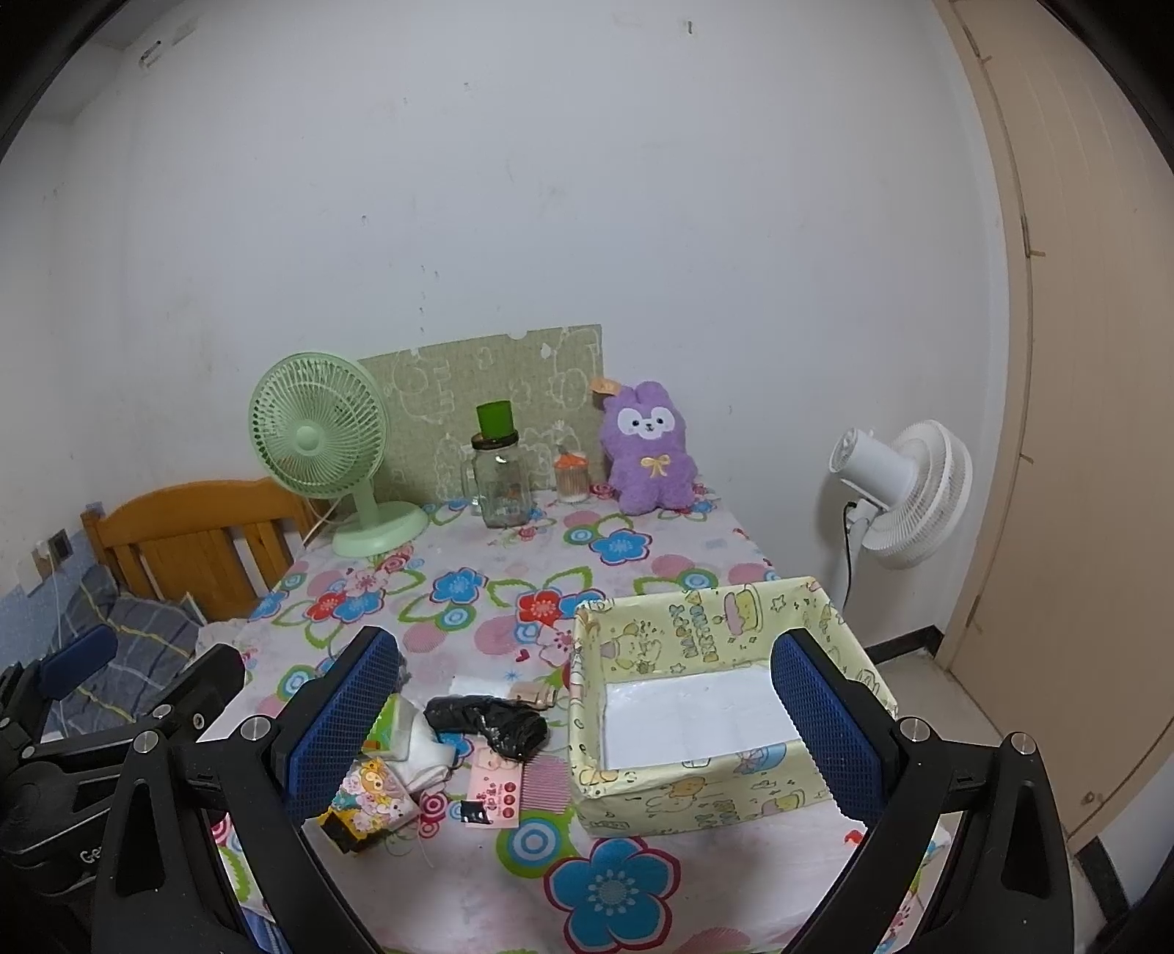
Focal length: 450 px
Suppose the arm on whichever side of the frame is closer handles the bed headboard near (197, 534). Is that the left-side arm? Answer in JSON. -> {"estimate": "yes"}
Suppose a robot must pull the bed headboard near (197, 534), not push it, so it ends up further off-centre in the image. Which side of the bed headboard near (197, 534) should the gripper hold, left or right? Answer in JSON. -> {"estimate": "left"}
